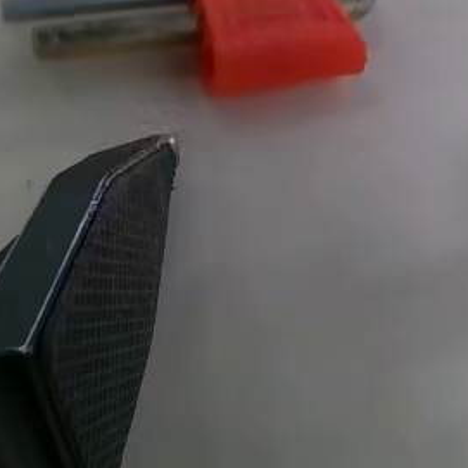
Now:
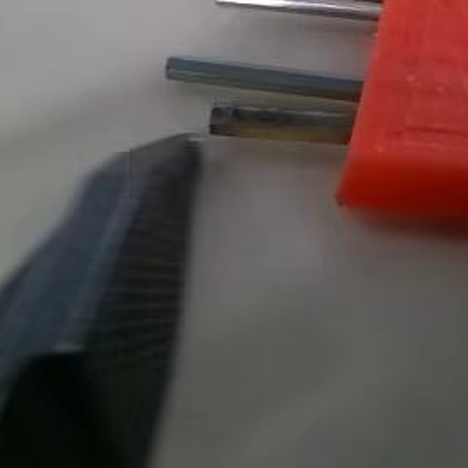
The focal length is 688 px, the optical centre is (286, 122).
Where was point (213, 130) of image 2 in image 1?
moved
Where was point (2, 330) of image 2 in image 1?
on the gripper
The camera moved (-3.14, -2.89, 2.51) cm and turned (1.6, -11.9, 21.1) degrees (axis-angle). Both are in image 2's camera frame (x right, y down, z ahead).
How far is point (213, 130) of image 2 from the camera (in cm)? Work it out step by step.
In image 1: it moved, so can't triangulate
Estimated depth: about 10.3 cm
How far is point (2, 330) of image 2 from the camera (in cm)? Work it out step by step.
In image 1: it moves with the camera, so can't triangulate
Estimated depth: about 6.0 cm
